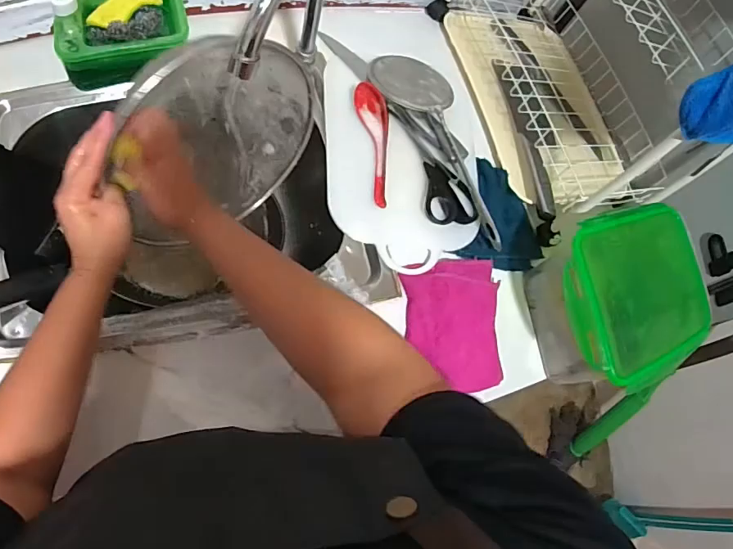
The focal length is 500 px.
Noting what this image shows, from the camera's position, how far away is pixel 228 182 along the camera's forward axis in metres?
0.559

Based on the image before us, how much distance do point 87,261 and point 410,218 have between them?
36.3 cm

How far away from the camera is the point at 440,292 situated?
574 mm

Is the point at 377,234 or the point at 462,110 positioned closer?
the point at 377,234

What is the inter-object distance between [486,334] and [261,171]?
32.6cm

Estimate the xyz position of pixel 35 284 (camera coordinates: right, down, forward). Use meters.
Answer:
(-0.359, 0.017, 0.464)

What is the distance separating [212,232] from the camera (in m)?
0.426

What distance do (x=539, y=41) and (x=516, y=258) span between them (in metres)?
0.440

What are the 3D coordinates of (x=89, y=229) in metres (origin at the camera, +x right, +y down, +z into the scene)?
(-0.224, -0.035, 0.362)

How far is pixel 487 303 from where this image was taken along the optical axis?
0.596 m

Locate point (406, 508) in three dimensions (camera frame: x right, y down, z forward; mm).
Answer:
(26, 118, 236)

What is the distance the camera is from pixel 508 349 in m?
0.592

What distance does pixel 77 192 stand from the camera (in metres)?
0.356

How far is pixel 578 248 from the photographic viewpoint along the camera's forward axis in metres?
0.491

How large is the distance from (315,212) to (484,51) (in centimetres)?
37.7

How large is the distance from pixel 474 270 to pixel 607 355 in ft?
0.654

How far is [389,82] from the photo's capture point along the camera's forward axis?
0.612 metres

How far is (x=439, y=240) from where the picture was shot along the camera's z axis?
0.594 m

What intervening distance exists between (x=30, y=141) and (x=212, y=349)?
0.337 m
